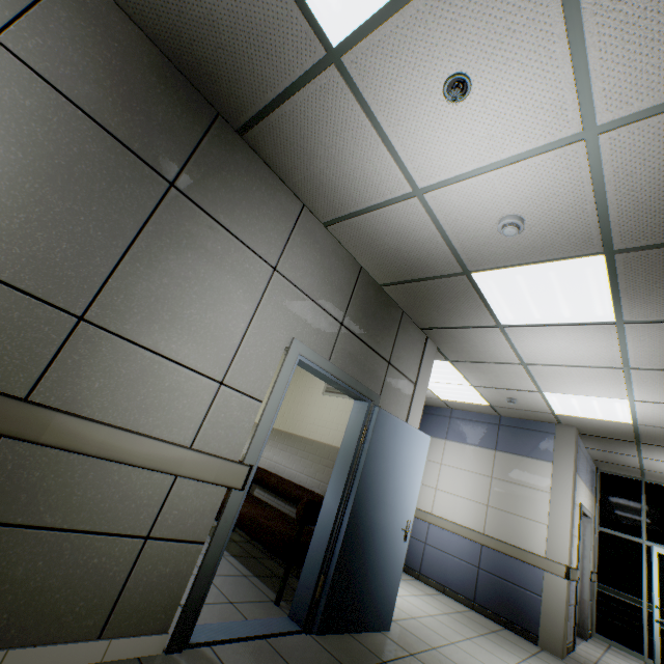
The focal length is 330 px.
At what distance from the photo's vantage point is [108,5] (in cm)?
191

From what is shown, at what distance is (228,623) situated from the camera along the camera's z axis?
2545 millimetres

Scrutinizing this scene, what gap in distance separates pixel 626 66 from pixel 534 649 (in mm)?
6547

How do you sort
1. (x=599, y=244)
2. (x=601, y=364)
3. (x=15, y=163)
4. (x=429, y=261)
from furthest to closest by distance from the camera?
(x=601, y=364) → (x=429, y=261) → (x=599, y=244) → (x=15, y=163)

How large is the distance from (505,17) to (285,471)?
520 cm

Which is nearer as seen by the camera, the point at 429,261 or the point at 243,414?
the point at 243,414

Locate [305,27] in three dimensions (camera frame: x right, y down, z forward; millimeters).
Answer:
(-137, -1580, 1723)

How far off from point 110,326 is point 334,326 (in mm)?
1849

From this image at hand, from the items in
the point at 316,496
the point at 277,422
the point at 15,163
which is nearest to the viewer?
the point at 15,163

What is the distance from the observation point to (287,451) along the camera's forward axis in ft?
17.0

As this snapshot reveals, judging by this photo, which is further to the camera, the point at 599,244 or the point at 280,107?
the point at 599,244

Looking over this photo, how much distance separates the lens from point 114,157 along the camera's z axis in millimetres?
1918

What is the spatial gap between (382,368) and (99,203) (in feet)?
9.54

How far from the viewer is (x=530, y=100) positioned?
5.54 feet

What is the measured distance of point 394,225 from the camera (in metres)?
2.80

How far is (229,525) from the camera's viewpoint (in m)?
2.35

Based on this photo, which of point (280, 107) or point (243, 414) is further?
point (243, 414)

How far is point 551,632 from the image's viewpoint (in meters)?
4.78

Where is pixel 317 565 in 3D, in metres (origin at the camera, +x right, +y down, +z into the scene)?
(-0.13, 2.13, 3.03)

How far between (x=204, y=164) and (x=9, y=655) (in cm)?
285

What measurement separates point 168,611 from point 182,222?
247cm

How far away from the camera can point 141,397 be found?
199cm

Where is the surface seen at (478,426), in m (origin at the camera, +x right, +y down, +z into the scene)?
(3.00, 1.94, 6.79)
